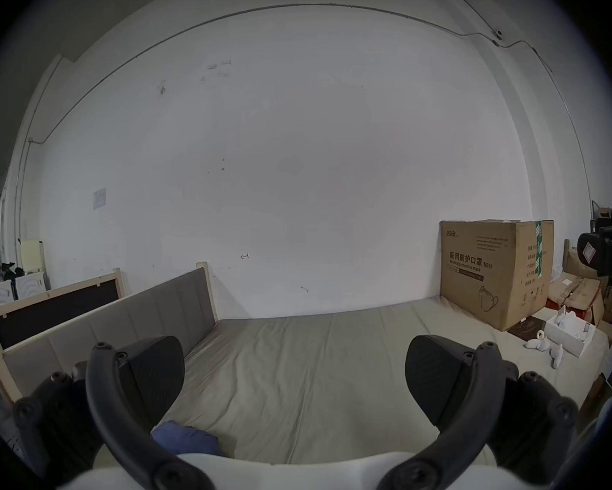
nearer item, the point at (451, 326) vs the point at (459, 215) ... The point at (451, 326).
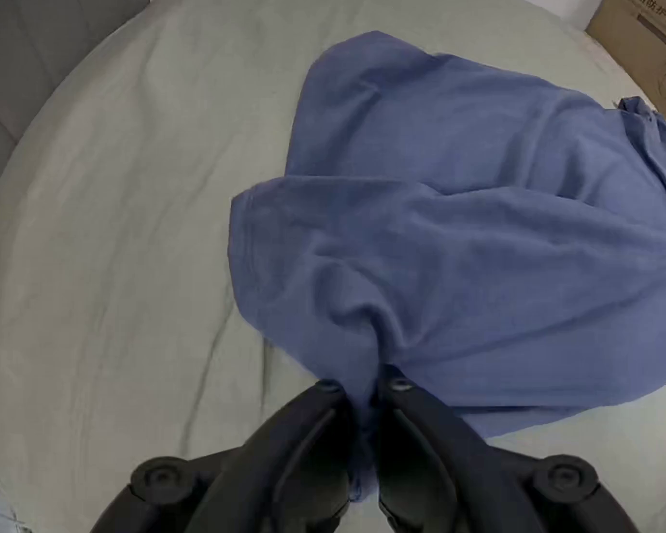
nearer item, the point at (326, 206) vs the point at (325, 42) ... The point at (326, 206).
